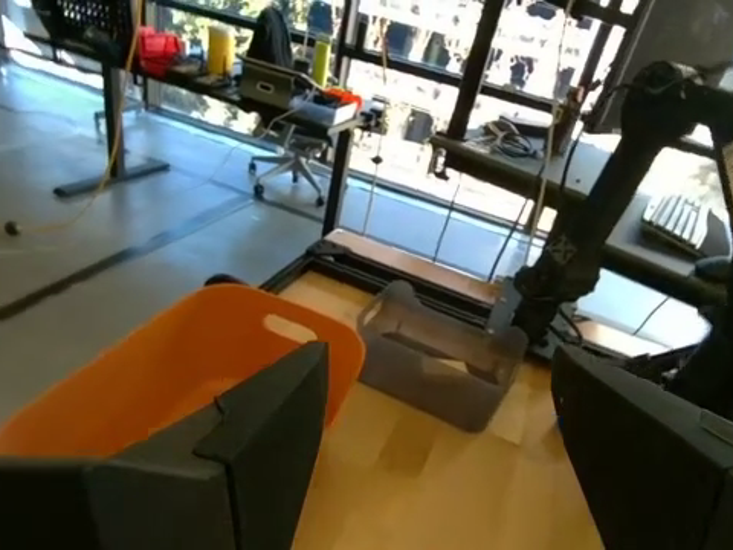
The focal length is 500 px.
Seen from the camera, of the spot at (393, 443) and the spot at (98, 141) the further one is the spot at (98, 141).
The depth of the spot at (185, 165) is 3.48 metres.
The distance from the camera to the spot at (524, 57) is 3.07 metres.
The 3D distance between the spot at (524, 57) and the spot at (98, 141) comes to 2.91 metres.
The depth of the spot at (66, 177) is 2.95 metres.
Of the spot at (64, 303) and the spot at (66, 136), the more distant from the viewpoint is the spot at (66, 136).
